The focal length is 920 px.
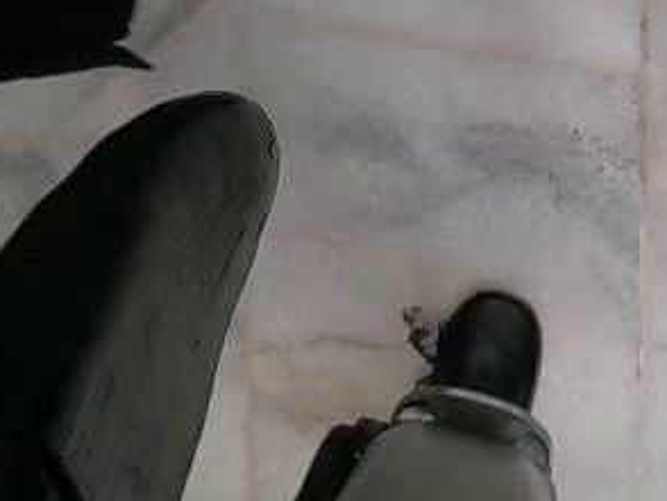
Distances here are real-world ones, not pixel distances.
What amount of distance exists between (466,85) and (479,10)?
0.052 metres

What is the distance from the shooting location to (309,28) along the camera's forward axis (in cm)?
63.1

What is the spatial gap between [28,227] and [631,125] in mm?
567

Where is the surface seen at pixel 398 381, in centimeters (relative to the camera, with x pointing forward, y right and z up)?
(64.4, 4.6, -9.0)

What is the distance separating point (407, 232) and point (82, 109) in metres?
0.252

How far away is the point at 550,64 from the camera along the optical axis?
59.9cm

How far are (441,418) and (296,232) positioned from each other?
0.823 ft

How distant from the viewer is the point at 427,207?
0.627m

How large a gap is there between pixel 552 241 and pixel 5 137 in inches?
15.85

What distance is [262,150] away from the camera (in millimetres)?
100

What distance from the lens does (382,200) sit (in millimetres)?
633

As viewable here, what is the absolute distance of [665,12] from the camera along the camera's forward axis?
578 mm

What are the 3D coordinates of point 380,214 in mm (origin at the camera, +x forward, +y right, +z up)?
(635, 33, 25)

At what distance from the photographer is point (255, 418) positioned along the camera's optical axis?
668 millimetres

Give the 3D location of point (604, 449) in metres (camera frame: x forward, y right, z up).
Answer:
(0.620, 0.185, -0.136)

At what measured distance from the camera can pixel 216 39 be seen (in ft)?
2.124

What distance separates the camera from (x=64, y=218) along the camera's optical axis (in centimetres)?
7.5

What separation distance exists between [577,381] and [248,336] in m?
0.231
